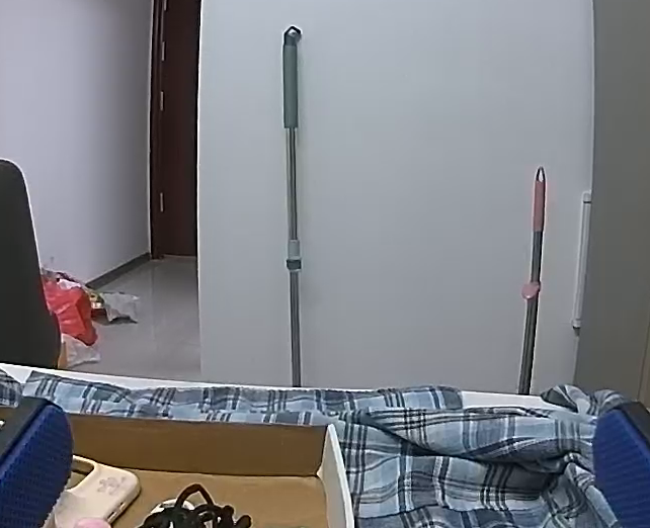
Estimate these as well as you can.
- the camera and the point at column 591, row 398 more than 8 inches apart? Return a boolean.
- true
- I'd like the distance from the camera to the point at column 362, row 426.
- about 45.4 centimetres
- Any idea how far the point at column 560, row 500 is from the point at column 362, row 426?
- about 16.0 centimetres
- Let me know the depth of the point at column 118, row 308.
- about 313.6 centimetres
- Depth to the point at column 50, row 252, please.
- about 304.3 centimetres
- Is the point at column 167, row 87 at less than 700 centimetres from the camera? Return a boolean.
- true
